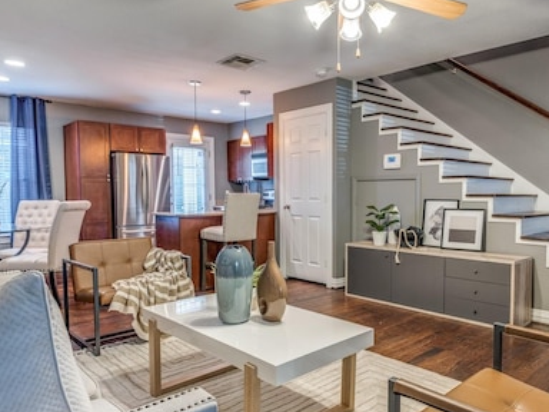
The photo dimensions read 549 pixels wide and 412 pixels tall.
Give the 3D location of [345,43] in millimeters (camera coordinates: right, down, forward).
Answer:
(627, -1415, 3565)

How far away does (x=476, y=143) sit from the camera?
441 cm

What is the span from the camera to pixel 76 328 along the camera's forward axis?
3.61 meters

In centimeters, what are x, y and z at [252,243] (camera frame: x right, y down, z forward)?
(-23, 44, 509)

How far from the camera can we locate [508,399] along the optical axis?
140cm

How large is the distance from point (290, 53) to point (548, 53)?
254 centimetres

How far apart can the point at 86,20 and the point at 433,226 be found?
11.1ft

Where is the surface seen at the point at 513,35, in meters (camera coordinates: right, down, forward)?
(1.92, -1.37, 3.09)

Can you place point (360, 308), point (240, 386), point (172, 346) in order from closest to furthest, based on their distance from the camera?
point (240, 386)
point (172, 346)
point (360, 308)

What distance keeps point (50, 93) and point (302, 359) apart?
526cm

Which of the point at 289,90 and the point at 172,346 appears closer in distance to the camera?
the point at 172,346

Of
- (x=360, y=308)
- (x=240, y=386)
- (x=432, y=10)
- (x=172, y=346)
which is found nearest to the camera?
(x=432, y=10)

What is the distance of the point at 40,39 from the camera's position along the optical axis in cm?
359

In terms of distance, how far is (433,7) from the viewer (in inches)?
78.8

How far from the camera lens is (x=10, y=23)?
327 centimetres

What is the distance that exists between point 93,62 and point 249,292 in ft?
10.2

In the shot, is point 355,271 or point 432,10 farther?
point 355,271

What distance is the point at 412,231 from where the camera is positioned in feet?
13.2

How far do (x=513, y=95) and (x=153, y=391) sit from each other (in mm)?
4052

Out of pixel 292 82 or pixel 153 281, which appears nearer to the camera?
pixel 153 281

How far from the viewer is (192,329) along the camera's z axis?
6.92 feet

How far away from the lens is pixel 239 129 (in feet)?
26.4

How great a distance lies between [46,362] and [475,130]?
459 centimetres
